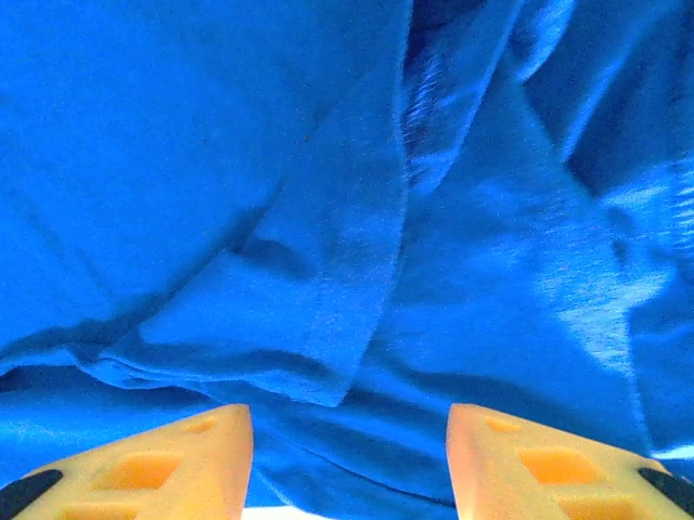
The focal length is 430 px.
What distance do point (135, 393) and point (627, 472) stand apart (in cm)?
18.0

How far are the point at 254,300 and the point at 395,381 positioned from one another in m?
0.06

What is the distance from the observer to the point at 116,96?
0.481 ft

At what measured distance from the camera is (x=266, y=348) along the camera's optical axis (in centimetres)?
16.4

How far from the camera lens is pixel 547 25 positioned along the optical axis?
0.385 ft

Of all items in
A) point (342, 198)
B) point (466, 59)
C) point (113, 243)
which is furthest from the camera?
point (113, 243)

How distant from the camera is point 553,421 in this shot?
15.2 centimetres

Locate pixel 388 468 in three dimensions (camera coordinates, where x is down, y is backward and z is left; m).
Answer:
(0.082, -0.170, -0.017)

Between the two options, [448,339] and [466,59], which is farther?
[448,339]

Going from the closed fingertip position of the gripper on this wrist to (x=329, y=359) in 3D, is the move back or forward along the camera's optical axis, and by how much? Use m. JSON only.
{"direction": "forward", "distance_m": 0.064}

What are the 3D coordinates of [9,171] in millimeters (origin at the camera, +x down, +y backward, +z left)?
(-36, -165, 132)

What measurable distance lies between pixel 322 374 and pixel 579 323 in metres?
0.09

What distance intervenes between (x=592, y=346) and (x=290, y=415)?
115 mm

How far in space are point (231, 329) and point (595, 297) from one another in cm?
13.0

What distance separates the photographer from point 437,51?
0.12 meters

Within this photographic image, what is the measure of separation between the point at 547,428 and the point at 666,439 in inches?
4.18

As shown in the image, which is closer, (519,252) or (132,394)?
(519,252)

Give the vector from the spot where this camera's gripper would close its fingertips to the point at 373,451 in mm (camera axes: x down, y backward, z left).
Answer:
(39, -76, -10)

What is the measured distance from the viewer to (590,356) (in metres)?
0.14

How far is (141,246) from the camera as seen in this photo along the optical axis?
16.4 centimetres

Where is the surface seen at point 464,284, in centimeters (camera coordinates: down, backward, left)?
(0.7, -14.4, -3.9)

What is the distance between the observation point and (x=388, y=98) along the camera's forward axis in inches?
5.01

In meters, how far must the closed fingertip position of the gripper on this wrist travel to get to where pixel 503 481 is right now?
0.04

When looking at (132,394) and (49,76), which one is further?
(132,394)

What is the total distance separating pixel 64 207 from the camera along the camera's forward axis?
165 mm

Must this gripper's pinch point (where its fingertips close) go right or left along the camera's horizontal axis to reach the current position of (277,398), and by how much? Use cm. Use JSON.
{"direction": "left", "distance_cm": 2.9}

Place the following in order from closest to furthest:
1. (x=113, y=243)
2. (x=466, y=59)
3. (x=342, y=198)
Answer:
(x=466, y=59), (x=342, y=198), (x=113, y=243)
